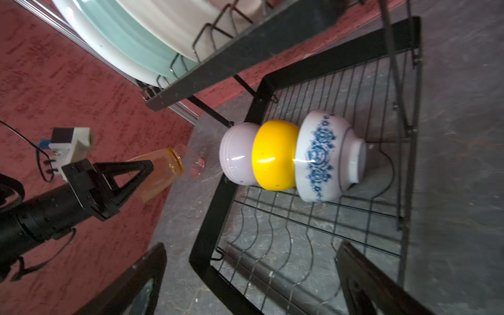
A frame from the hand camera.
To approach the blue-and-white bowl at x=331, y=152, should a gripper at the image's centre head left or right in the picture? Right.
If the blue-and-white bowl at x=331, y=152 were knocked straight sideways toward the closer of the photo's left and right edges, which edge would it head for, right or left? Right.
